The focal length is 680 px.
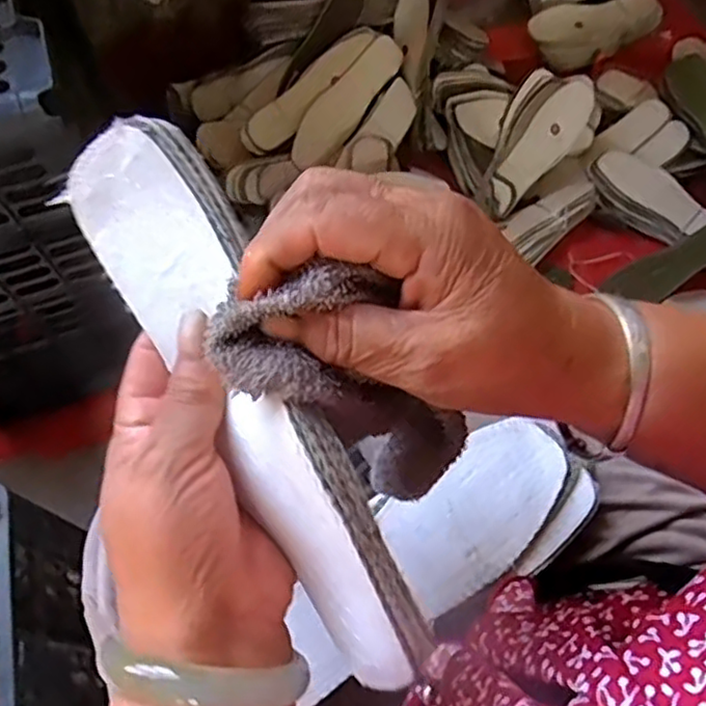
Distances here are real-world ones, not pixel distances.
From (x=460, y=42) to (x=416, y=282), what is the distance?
0.97 metres

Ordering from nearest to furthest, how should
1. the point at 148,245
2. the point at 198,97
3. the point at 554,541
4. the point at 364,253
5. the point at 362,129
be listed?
the point at 364,253 < the point at 148,245 < the point at 554,541 < the point at 362,129 < the point at 198,97

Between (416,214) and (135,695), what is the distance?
18.1 cm

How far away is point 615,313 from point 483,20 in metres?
1.19

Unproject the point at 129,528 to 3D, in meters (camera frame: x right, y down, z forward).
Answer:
(-0.076, 0.060, 0.230)

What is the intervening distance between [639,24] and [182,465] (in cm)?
129.3

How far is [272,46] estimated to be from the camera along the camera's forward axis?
1.07 m

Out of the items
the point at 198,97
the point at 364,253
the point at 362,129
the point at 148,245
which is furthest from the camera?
the point at 198,97

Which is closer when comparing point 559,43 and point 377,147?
point 377,147

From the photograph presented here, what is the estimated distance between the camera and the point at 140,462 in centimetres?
23.6

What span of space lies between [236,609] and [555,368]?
0.14m

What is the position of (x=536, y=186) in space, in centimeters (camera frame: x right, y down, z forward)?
(28.7, -26.1, 106.6)

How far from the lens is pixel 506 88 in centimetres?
104.3

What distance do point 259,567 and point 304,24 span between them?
38.33 inches

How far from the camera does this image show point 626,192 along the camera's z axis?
3.285 feet

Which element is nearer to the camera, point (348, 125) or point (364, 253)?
point (364, 253)

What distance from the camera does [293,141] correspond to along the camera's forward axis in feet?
3.24

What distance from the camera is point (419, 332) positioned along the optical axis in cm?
21.1

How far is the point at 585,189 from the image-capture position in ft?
3.28

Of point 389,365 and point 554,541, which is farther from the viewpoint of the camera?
point 554,541

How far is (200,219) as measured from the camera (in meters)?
0.25

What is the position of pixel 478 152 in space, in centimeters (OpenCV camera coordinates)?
(19.1, -30.7, 104.1)

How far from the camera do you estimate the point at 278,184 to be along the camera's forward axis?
980mm
